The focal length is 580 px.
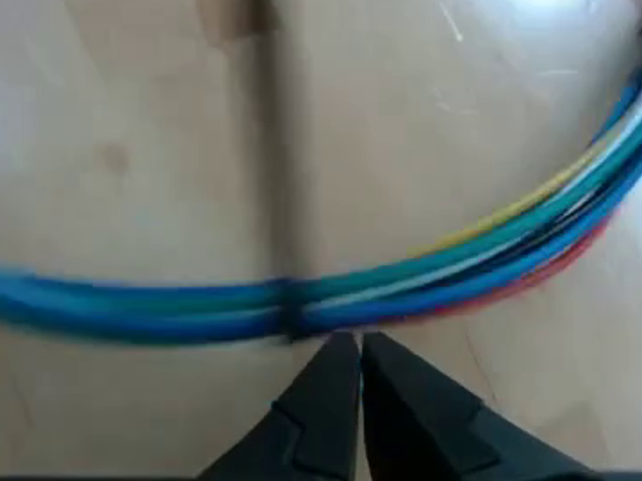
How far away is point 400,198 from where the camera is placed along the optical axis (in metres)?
0.125

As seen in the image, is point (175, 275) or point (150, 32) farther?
point (150, 32)

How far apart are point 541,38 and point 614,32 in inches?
0.84

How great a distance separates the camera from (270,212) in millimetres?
119

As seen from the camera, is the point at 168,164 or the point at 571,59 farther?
the point at 571,59

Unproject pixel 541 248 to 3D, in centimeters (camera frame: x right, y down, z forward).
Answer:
(4.8, 0.2, 12.5)

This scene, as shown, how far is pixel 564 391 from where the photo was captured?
0.113 meters

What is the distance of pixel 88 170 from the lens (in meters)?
0.117

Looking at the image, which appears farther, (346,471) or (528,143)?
(528,143)

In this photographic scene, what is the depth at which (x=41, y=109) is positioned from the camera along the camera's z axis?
12.1 centimetres

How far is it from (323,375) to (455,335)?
42 millimetres

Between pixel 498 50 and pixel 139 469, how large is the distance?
0.408 ft

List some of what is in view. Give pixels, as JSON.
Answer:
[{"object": "cables", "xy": [288, 303]}]

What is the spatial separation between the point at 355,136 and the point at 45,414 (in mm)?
83

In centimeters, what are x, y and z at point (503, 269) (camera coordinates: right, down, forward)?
(3.9, 0.6, 12.2)

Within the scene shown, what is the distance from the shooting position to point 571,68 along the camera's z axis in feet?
0.481

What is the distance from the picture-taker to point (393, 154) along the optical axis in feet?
0.425

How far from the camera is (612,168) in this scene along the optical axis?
0.136m
